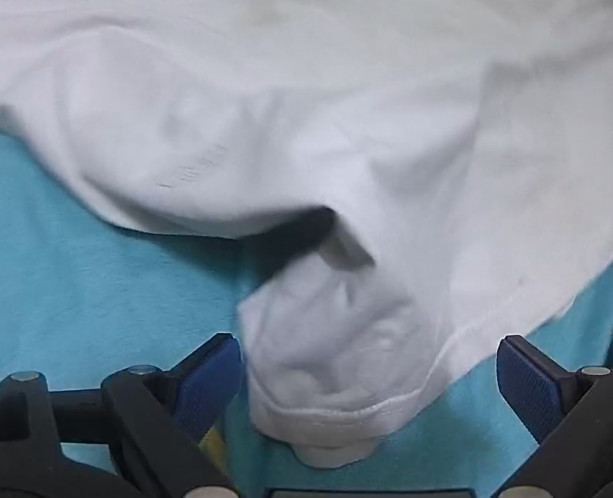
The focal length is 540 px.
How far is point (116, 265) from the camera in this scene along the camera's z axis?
23.3cm

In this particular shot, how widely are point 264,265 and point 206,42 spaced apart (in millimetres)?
142

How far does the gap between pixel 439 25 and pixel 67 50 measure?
243mm

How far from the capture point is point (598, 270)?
0.278 meters

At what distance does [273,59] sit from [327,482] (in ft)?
0.737

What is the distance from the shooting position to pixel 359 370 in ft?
0.684

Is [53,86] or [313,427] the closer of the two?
[313,427]

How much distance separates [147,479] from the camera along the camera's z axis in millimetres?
74

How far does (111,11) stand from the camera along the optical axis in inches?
11.69

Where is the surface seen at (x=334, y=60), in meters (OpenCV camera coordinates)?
(0.015, -0.111, 0.306)

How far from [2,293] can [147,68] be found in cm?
14.1

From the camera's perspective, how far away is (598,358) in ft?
0.860

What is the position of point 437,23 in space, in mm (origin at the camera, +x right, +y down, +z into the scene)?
(89, -156, 344)

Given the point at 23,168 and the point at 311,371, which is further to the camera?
the point at 23,168

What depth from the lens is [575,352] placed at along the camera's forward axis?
262 millimetres

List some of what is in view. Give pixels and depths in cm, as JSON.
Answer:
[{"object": "white T-shirt", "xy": [249, 17], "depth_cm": 31.2}, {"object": "bunched sleeve", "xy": [336, 363], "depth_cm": 20.8}, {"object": "teal bed sheet", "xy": [6, 260], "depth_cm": 23.1}]

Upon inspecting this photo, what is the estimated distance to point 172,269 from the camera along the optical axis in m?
0.236

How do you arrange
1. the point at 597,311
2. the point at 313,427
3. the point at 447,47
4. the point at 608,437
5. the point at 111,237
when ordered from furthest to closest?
the point at 447,47 → the point at 597,311 → the point at 111,237 → the point at 313,427 → the point at 608,437
